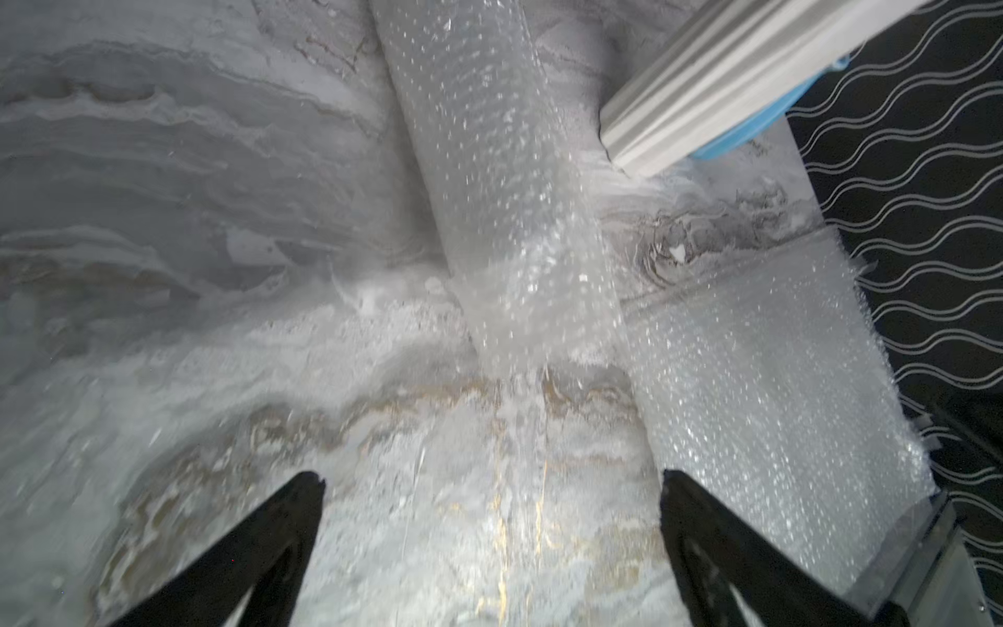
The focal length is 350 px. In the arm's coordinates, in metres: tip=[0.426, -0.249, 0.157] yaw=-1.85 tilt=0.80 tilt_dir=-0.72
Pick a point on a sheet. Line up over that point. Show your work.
Sheet: pixel (760, 380)
Spot straight below the gripper: (404, 437)
Error right in the image: about 0.357 m
Error up in the image: about 0.034 m
Image right, in the arm's axes = (cos(yaw), sin(yaw)) = (cos(-1.85), sin(-1.85)) = (-0.276, -0.961)
Image up, in the arm's axes = (-sin(yaw), cos(yaw)) = (0.961, -0.276)
Move = error right * image right + error up * image up = 0.357 * (-0.276, -0.961) + 0.034 * (0.961, -0.276) = (-0.066, -0.352) m
New position = tip + move = (0.426, -0.249) + (-0.066, -0.352) = (0.360, -0.601) m
Distance to move = sqrt((-0.066)^2 + (-0.352)^2) = 0.358 m
Lined up to begin with (within 0.02 m)? 0.358 >= 0.02, so no
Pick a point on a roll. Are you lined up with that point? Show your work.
Roll: pixel (504, 180)
Spot straight below the gripper: (404, 437)
Error right in the image: about 0.031 m
Error up in the image: about 0.130 m
Image right, in the arm's axes = (cos(yaw), sin(yaw)) = (cos(-1.85), sin(-1.85)) = (-0.276, -0.961)
Image up, in the arm's axes = (-sin(yaw), cos(yaw)) = (0.961, -0.276)
Move = error right * image right + error up * image up = 0.031 * (-0.276, -0.961) + 0.130 * (0.961, -0.276) = (0.116, -0.066) m
New position = tip + move = (0.426, -0.249) + (0.116, -0.066) = (0.542, -0.315) m
Distance to move = sqrt(0.116^2 + (-0.066)^2) = 0.133 m
Lined up (within 0.02 m)? 0.133 >= 0.02, so no
